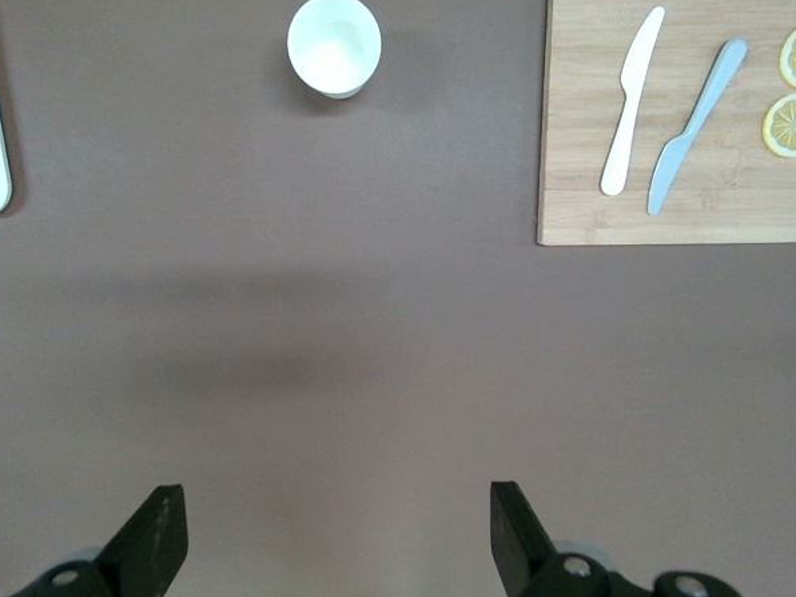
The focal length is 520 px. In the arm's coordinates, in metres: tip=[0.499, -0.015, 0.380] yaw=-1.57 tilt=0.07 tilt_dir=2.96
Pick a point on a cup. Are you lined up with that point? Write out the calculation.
Cup: pixel (334, 34)
Where the gripper would land: (362, 293)
Offset right in the image: about -0.021 m
Offset up in the image: about 0.246 m
Image right, in the arm's axes = (cos(yaw), sin(yaw)) = (cos(-1.57), sin(-1.57)) = (0.001, -1.000)
Image up, in the arm's axes = (-sin(yaw), cos(yaw)) = (1.000, 0.001)
Move = offset right * image right + offset up * image up = -0.021 * (0.001, -1.000) + 0.246 * (1.000, 0.001) = (0.246, 0.021) m
New position = tip + move = (0.499, -0.015) + (0.246, 0.021) = (0.745, 0.006) m
Length of the move = sqrt(0.246^2 + 0.021^2) = 0.247 m
Lined up (within 0.02 m)? 0.247 >= 0.02, so no
